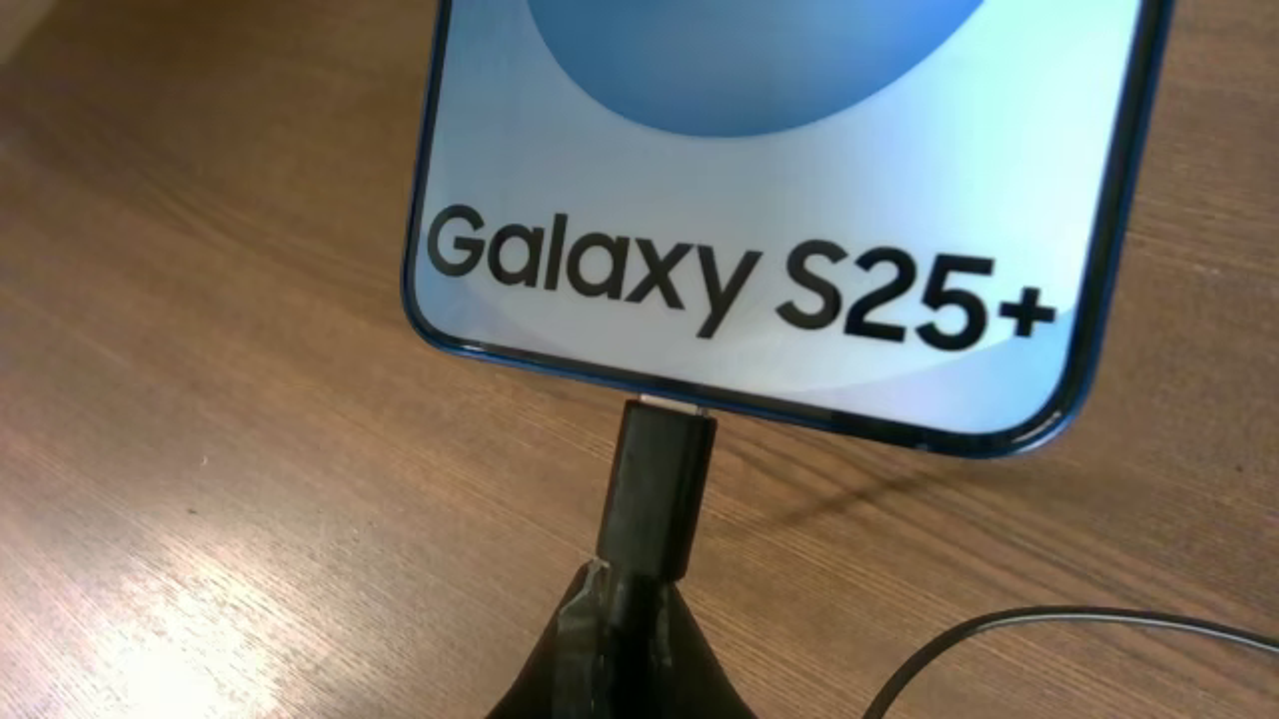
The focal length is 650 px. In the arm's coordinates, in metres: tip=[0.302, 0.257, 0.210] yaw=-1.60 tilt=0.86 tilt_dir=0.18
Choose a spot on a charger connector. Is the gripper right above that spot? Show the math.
Charger connector: pixel (660, 480)
Going straight down, the gripper lands at: (749, 626)
Offset right in the picture ≈ 0.009 m, after correcting for the viewing angle (in raw pixels, the point is left of the landing spot)
Offset up in the picture ≈ 0.013 m
Picture right, in the arm's axes = (cos(yaw), sin(yaw)) = (cos(-1.60), sin(-1.60)) = (-0.029, -1.000)
Picture up, in the arm's axes = (-sin(yaw), cos(yaw)) = (1.000, -0.029)
Move = offset right * picture right + offset up * picture up = 0.009 * (-0.029, -1.000) + 0.013 * (1.000, -0.029) = (0.013, -0.009) m
New position = tip + move = (0.302, 0.257) + (0.013, -0.009) = (0.315, 0.248) m
Distance to move = sqrt(0.013^2 + (-0.009)^2) = 0.016 m
Lined up (within 0.02 m)? 0.016 < 0.02, so yes
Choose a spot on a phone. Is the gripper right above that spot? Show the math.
Phone: pixel (760, 180)
Going straight down, the gripper lands at: (749, 626)
Offset right in the picture ≈ 0.024 m
Offset up in the picture ≈ 0.038 m
Picture right, in the arm's axes = (cos(yaw), sin(yaw)) = (cos(-1.60), sin(-1.60)) = (-0.029, -1.000)
Picture up, in the arm's axes = (-sin(yaw), cos(yaw)) = (1.000, -0.029)
Move = offset right * picture right + offset up * picture up = 0.024 * (-0.029, -1.000) + 0.038 * (1.000, -0.029) = (0.037, -0.025) m
New position = tip + move = (0.302, 0.257) + (0.037, -0.025) = (0.339, 0.232) m
Distance to move = sqrt(0.037^2 + (-0.025)^2) = 0.045 m
Lined up (within 0.02 m)? 0.045 >= 0.02, so no
